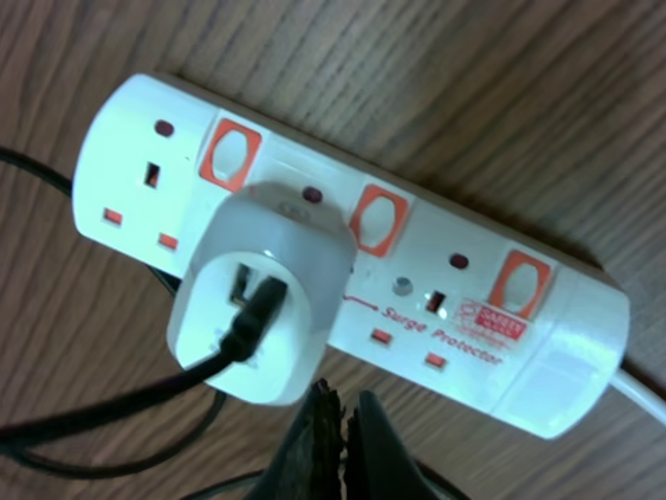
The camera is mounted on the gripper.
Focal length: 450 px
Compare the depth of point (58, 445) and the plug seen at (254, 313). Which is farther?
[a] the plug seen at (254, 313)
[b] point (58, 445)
b
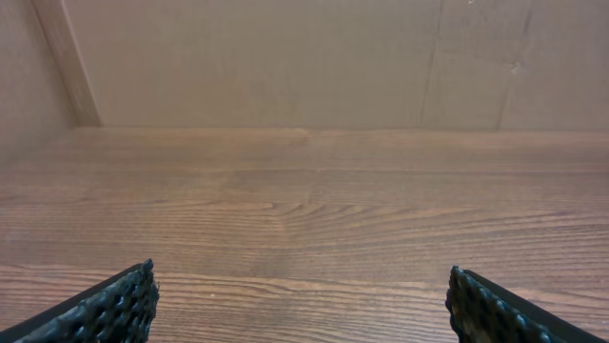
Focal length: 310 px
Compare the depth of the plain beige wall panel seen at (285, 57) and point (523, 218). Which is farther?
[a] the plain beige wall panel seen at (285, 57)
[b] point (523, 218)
a
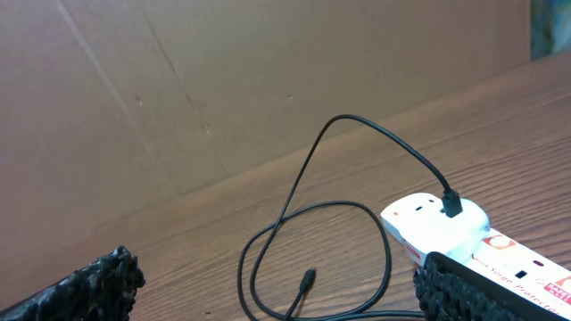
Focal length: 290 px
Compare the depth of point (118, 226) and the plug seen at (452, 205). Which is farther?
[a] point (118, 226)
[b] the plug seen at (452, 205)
a
